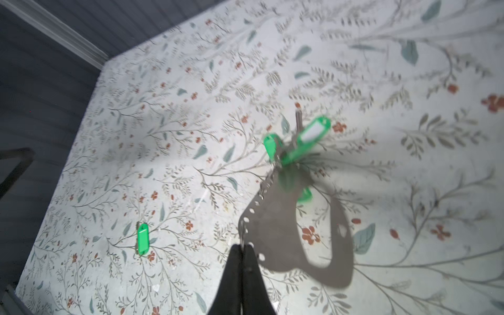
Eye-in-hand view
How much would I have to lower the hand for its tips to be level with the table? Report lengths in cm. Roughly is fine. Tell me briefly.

The fingertips are 13 centimeters off the table.

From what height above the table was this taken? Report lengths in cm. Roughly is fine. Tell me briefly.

The lens's height over the table is 23 centimeters.

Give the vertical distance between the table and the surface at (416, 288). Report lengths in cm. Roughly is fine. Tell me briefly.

The surface at (416, 288) is 0 centimeters above the table.

